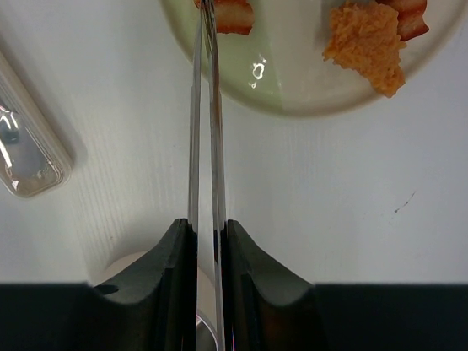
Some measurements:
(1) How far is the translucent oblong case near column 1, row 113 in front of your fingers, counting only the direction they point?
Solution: 104 millimeters.
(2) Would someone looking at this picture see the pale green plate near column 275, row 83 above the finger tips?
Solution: Yes.
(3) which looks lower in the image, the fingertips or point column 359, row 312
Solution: Point column 359, row 312.
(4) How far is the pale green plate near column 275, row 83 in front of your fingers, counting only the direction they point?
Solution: 124 millimeters.
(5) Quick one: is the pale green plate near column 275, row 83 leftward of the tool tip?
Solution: No.
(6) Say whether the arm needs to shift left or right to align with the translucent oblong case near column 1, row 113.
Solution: Left.
